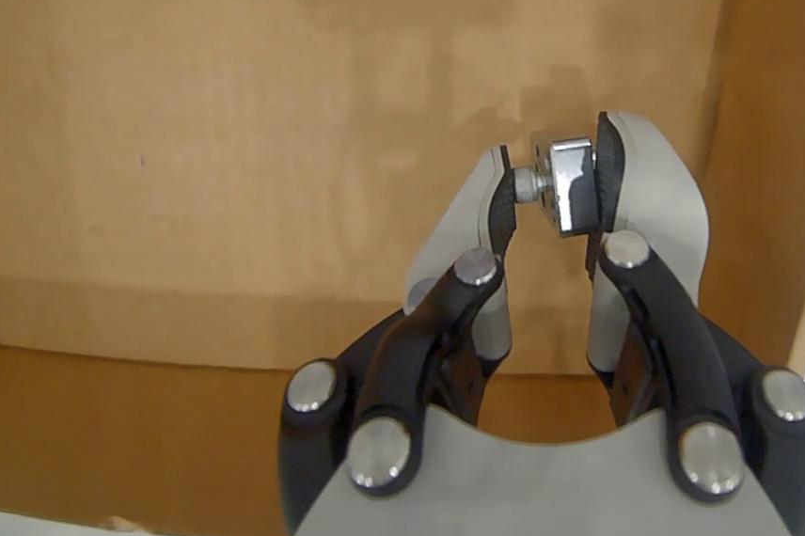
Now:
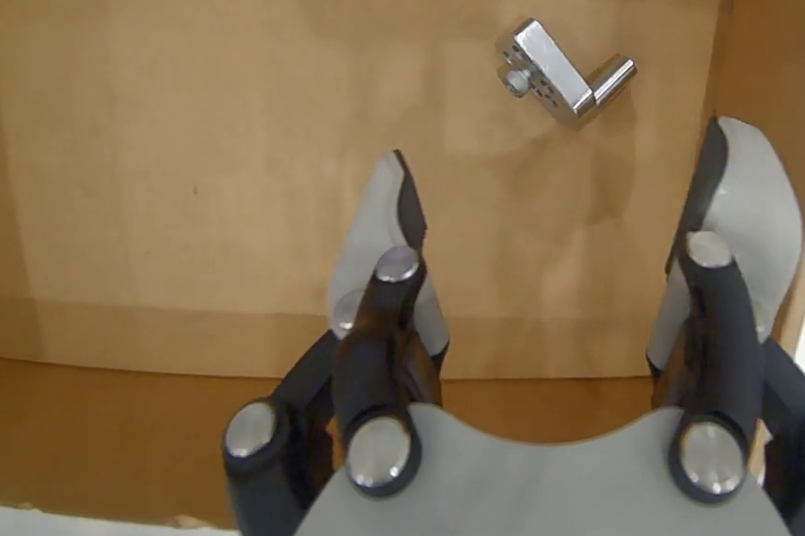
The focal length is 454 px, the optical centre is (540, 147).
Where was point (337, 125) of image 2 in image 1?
[298, 93]
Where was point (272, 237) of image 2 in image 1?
[231, 217]
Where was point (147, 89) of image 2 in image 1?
[91, 54]
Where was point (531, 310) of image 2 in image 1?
[517, 300]
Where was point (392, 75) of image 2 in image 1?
[358, 37]
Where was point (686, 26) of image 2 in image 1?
out of view
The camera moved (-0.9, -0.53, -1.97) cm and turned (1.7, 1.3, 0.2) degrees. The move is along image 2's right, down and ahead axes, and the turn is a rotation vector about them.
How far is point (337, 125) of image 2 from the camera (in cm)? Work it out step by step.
Same point in image 1: (298, 93)
Lens distortion: too large to triangulate
Depth ≈ 16.7 cm
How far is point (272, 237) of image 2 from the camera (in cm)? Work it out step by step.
Same point in image 1: (231, 217)
Lens distortion: too large to triangulate
Depth ≈ 17.2 cm
